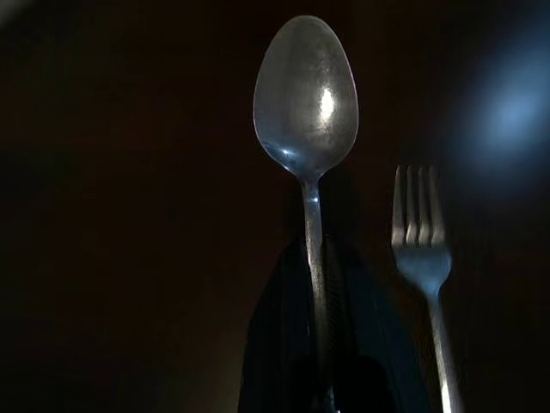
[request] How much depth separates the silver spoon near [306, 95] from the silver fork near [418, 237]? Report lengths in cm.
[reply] 2.6 cm
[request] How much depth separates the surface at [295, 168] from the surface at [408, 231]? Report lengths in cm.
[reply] 2.4 cm
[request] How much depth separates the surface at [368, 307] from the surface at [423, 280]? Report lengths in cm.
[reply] 6.0 cm
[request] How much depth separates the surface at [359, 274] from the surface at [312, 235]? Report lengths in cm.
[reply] 2.2 cm
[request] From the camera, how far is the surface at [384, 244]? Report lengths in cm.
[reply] 14.2 cm
